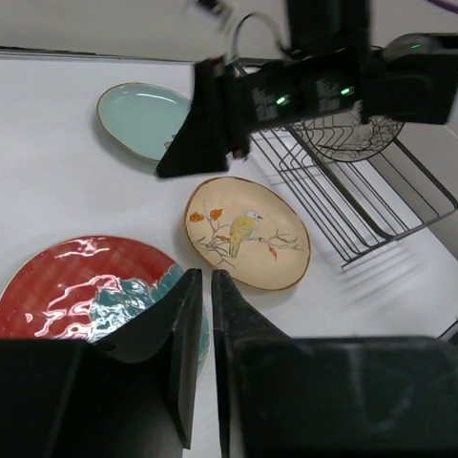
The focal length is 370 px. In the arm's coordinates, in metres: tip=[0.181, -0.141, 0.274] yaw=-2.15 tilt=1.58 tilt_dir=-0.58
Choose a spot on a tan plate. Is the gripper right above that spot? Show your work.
Tan plate: at (241, 226)
Going straight down, the gripper lands at: (109, 425)
Error right in the picture ≈ 0.141 m
Error up in the picture ≈ 0.278 m
Picture right, in the arm's axes = (cos(yaw), sin(yaw)) = (cos(-2.15), sin(-2.15)) = (-0.547, -0.837)
Picture up, in the arm's axes = (-sin(yaw), cos(yaw)) = (0.837, -0.547)
Move = error right · picture right + error up · picture up = 0.141 · (-0.547, -0.837) + 0.278 · (0.837, -0.547) = (0.156, -0.270) m
New position = tip + move = (0.181, -0.141) + (0.156, -0.270) = (0.337, -0.411) m
Length of the move = √(0.156² + (-0.270)²) = 0.312 m
Lined up (within 0.02 m)? 0.312 ≥ 0.02, so no
